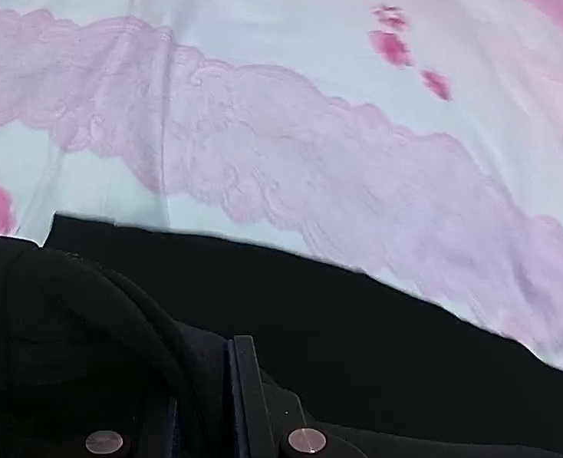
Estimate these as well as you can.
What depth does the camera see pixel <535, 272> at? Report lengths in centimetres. Approx. 37.8 centimetres.
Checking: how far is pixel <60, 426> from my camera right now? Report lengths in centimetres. Approx. 10.7 centimetres.
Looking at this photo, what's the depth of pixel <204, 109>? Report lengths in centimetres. Approx. 32.5 centimetres.
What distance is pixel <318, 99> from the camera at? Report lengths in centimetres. Approx. 35.8 centimetres.
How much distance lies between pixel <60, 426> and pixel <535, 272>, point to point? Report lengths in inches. Approx. 15.5 inches.
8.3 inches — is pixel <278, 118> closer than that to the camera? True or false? False.
